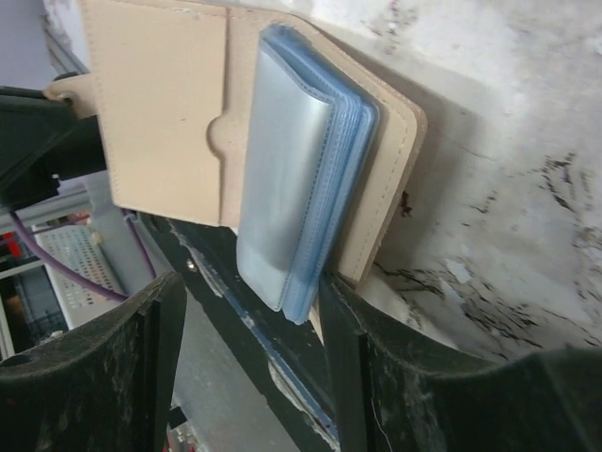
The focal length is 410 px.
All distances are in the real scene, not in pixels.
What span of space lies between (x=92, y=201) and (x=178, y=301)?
0.671m

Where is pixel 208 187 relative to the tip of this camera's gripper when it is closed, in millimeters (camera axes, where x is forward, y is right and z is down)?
(42, -25, -38)

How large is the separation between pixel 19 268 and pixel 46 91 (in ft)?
7.969

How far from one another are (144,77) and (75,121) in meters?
0.061

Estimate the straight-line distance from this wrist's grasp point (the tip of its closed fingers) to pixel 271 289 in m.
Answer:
0.018

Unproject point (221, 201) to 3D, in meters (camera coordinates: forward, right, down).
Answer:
(0.196, -0.039, -0.012)

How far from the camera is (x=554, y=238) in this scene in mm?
103

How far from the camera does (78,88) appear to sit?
0.198m

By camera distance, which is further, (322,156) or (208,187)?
(208,187)

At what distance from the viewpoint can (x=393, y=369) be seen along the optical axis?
64 millimetres

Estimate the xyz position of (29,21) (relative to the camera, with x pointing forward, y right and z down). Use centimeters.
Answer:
(54.3, -38.5, -29.1)

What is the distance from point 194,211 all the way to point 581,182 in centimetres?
15.5

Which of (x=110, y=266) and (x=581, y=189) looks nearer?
(x=581, y=189)

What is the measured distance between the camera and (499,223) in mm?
113

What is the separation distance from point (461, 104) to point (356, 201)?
0.126 feet

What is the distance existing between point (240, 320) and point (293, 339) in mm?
65

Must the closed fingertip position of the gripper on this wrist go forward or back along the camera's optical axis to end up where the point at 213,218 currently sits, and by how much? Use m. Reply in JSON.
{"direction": "forward", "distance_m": 0.052}

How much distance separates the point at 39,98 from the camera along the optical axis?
7.54 inches

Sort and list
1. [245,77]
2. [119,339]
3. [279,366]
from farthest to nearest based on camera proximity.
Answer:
[279,366]
[245,77]
[119,339]

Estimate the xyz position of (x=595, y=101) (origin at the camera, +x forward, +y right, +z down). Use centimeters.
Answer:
(8.8, 5.9, -2.5)

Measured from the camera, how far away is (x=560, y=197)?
0.324 ft

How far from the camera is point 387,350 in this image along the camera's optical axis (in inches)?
3.02

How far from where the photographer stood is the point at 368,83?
115mm

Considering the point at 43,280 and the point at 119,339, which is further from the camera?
the point at 43,280

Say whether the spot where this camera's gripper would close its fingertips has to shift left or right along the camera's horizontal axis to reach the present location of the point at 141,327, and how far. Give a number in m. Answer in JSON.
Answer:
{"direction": "left", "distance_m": 0.019}

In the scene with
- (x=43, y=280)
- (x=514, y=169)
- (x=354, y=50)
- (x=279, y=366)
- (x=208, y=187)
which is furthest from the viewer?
(x=43, y=280)

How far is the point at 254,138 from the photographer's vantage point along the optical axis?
5.84 inches
